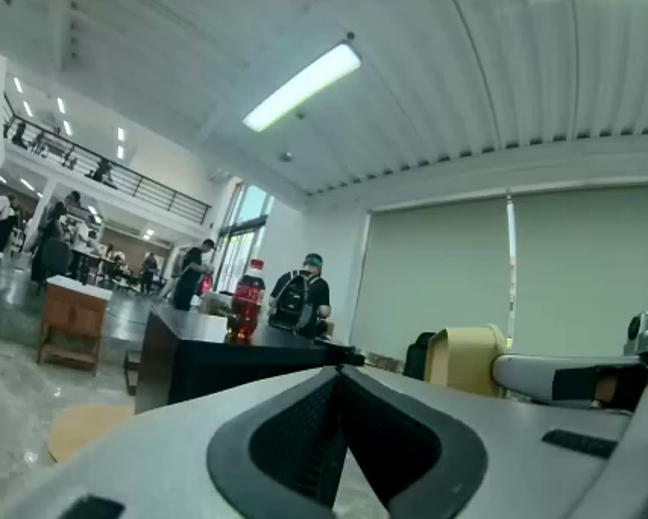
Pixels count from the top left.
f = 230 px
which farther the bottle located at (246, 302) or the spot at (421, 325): The spot at (421, 325).
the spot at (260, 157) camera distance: 2.79 m.
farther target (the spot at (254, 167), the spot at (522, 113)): The spot at (254, 167).
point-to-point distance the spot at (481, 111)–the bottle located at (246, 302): 2.27 m.
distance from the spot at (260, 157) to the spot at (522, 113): 2.90 m.
